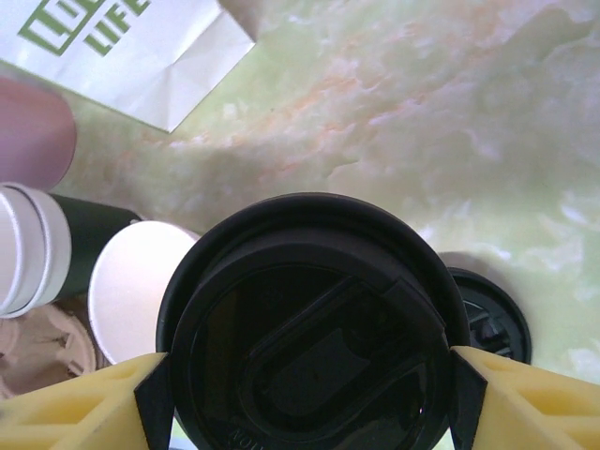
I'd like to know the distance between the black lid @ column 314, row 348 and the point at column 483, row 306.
15.5 cm.
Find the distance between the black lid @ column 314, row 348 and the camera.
8.9 cm.
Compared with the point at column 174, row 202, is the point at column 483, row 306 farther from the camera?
Nope.
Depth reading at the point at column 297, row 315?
8.8 cm.
